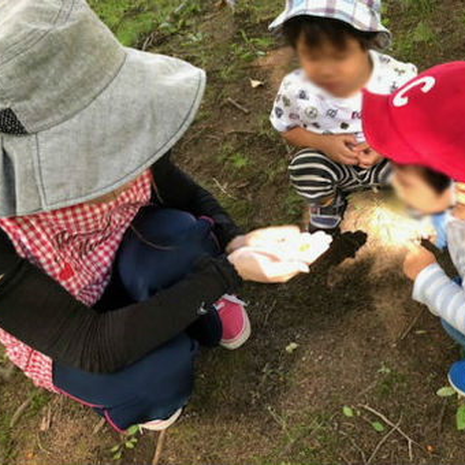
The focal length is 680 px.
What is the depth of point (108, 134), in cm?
89.6
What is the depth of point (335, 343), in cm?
138.7
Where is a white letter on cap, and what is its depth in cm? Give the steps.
Location: (402, 92)
Edges: (393, 103), (434, 78)
Span in the image = sqrt((434 - 393)**2 + (103 - 78)**2) = 48 px
Physical span ~ 5.6 cm
Depth = focal length * physical span / span in the image = 680 * 5.6 / 48 = 79.3 cm
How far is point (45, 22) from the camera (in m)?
0.854
